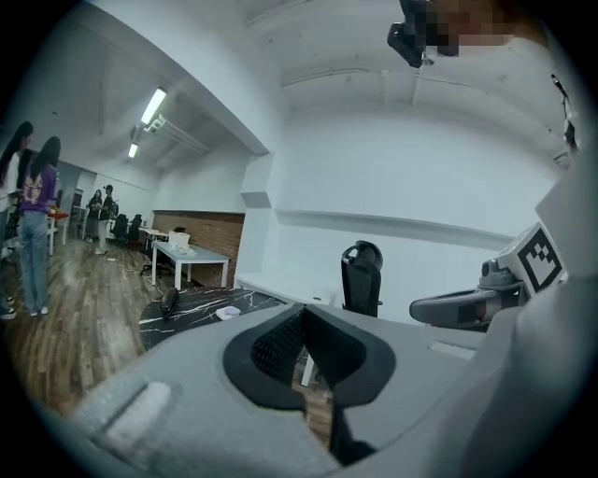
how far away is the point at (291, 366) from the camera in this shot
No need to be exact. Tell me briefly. Maybe 0.08 metres.
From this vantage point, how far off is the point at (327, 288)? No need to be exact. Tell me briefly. Depth: 1.24 metres.
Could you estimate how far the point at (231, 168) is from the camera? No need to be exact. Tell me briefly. I'd say 2.07 metres.
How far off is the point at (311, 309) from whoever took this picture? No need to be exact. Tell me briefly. It's roughly 0.10 metres from the lens.
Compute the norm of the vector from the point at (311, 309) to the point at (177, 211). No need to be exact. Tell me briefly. 4.22 metres or so.
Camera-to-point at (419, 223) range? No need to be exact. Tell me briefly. 1.08 metres from the camera.
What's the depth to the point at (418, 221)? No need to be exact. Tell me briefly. I'd estimate 1.05 metres.
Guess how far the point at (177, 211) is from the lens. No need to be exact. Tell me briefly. Maybe 2.89 metres.
